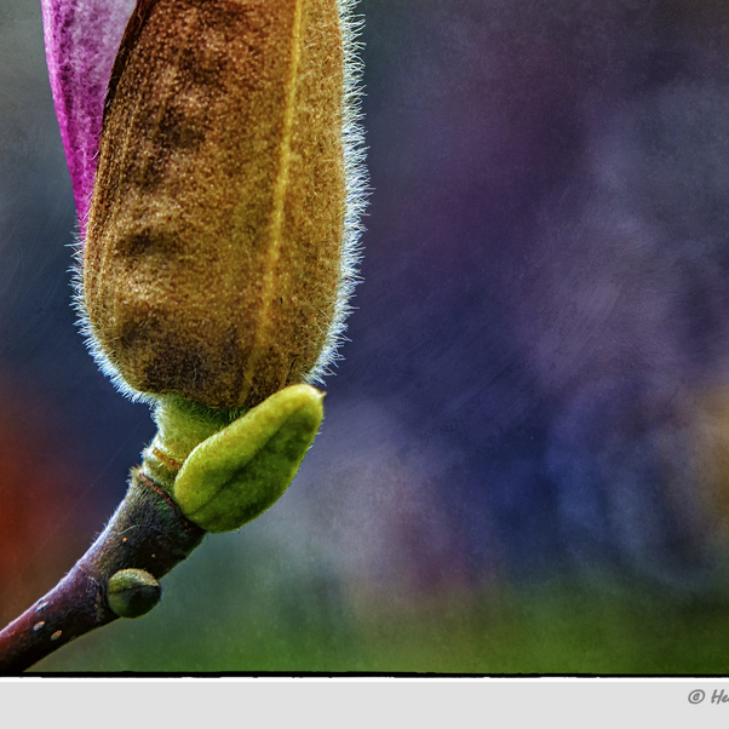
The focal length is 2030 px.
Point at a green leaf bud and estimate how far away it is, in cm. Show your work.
Pixel: (250, 460)
Opposite edges: (189, 518), (320, 392)
Size in the image = √((320 - 189)² + (518 - 392)²) = 182 px
Real size ≈ 1.3 cm
Distance from the camera = focal length · real size / size in the image = 2030 · 1.3 / 182 = 14.5 cm
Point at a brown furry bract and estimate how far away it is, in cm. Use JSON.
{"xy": [225, 162], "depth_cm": 14.0}
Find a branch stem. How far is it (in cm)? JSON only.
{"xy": [87, 581], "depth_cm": 15.3}
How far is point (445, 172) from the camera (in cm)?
17.5
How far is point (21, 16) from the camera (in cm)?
17.6
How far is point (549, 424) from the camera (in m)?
0.175
